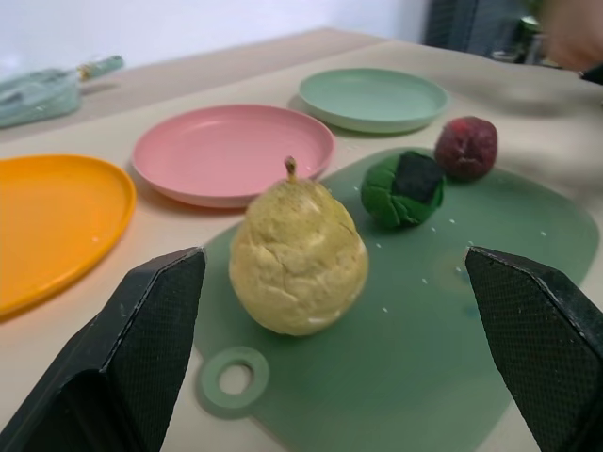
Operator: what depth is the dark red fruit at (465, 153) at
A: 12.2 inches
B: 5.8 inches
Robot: A
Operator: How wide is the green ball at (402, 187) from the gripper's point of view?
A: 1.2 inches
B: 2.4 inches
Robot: B
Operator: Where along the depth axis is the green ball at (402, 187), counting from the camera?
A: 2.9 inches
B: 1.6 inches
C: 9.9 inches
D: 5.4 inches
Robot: C
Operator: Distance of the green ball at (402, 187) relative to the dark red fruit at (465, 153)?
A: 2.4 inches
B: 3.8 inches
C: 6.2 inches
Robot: B
